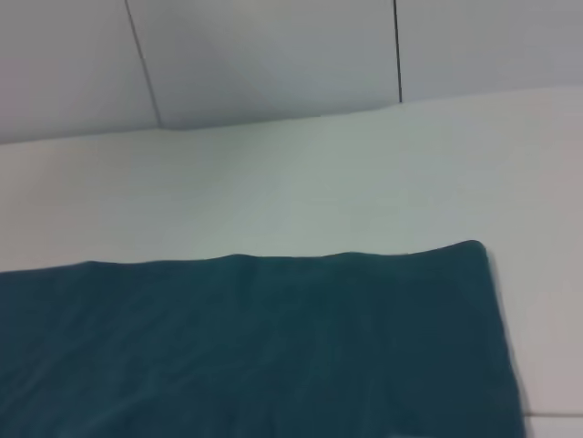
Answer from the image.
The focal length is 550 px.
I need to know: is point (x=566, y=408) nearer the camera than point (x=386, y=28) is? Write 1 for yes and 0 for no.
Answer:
1
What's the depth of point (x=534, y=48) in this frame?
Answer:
about 0.759 m
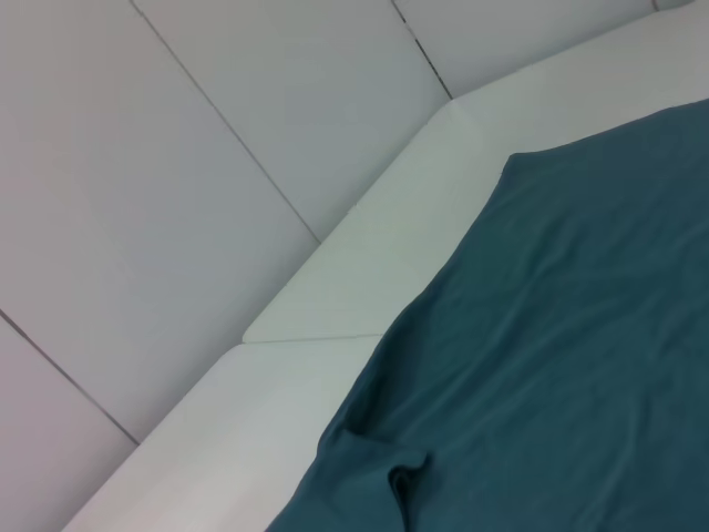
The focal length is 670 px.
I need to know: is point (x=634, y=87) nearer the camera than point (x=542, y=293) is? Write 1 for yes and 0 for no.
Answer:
0
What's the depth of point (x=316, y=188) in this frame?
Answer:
about 1.042 m
